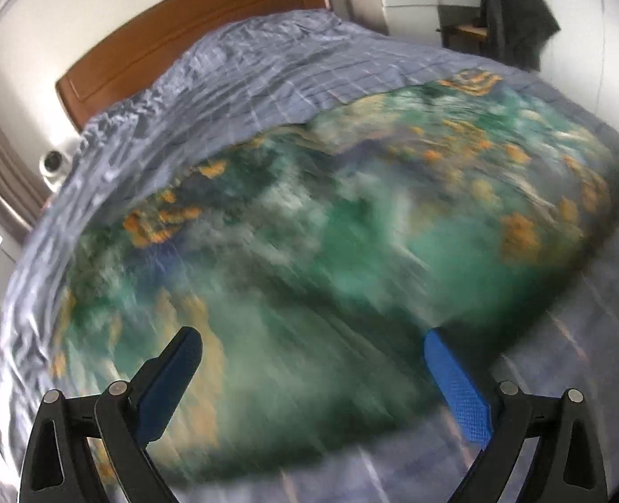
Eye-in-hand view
Prompt: Judging from the image, how far is point (231, 455) from point (92, 157) in m? Number only.
Response: 1.24

Prompt: Is point (382, 120) nearer the camera than point (98, 406), or is it the reverse?
Response: point (98, 406)

Prompt: distance point (382, 120) and point (98, 406)
(Unit: m) Number only.
Response: 0.26

